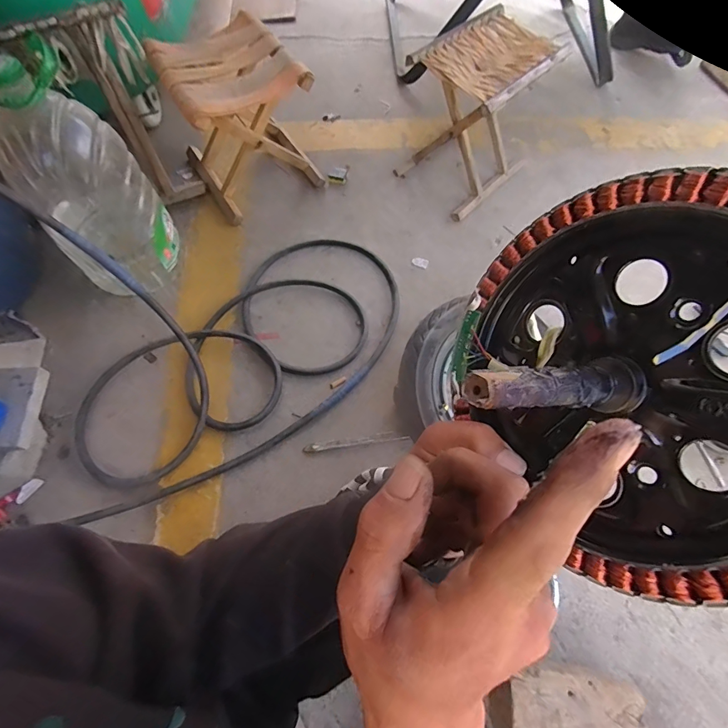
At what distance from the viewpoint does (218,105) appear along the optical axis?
845 mm

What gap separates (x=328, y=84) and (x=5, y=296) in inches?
41.39

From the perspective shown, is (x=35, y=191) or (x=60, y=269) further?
(x=60, y=269)

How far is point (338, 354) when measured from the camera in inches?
35.36

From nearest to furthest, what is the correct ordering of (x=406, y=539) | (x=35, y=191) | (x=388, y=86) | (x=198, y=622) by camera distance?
1. (x=406, y=539)
2. (x=198, y=622)
3. (x=35, y=191)
4. (x=388, y=86)

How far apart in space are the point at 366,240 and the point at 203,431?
0.597 meters

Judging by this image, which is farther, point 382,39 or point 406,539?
point 382,39

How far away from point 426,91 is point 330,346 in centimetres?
94.0

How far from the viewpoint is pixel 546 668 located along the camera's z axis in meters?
0.573

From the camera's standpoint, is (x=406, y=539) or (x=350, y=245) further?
(x=350, y=245)

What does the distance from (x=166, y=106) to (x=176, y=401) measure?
922mm

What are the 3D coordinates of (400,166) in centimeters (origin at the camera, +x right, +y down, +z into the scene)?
(10.1, -53.9, 113.0)

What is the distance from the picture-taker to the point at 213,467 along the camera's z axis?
2.627ft

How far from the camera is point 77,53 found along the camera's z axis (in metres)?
0.885

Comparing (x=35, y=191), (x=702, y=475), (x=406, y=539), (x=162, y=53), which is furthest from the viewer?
(x=162, y=53)

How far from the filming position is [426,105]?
4.314ft

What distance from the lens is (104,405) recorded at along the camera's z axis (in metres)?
0.840

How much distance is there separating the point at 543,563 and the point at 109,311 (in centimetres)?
104.5

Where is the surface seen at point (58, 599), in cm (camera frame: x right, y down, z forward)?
(-17.0, 13.1, 23.1)

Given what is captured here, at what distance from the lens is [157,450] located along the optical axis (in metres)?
0.805

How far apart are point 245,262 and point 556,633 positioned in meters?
0.989

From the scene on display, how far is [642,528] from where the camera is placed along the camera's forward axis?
19.2 cm

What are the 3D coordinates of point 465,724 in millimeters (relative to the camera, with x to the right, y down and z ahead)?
(46, 163, 180)
